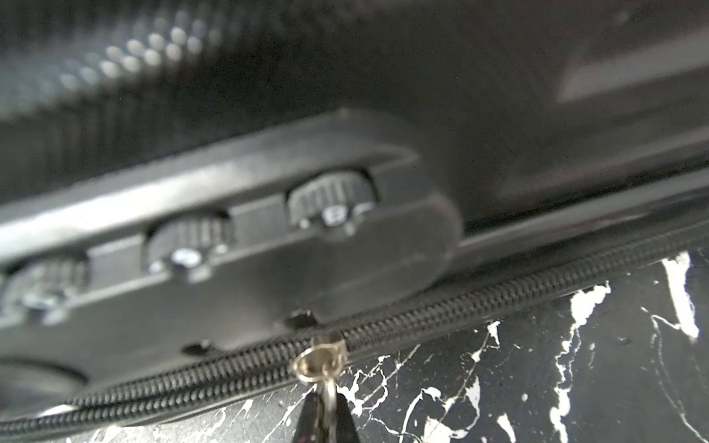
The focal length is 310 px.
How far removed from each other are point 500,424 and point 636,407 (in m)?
0.06

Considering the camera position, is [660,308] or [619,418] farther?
[660,308]

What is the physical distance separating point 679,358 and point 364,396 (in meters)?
0.16

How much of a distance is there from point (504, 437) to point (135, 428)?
0.19 meters

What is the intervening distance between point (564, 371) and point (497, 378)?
1.32 inches

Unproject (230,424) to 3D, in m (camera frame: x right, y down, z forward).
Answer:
(-0.067, 0.101, 0.160)

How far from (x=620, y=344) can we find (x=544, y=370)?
0.04m

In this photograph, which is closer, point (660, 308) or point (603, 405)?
point (603, 405)

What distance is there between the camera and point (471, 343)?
6.88 inches

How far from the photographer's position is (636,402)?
0.16 m

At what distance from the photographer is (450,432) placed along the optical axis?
0.15 m

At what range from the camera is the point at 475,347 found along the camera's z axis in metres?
0.17

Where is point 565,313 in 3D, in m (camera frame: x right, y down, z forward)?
(0.115, 0.047, 0.181)

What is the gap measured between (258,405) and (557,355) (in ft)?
0.53

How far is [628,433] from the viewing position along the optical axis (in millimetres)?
153

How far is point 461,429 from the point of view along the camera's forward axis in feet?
0.51

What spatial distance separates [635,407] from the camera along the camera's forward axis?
0.519 feet

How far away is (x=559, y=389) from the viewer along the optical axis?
0.535ft

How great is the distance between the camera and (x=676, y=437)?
15.2cm

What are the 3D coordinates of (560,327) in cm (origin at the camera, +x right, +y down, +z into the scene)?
(11.1, 5.4, 17.7)
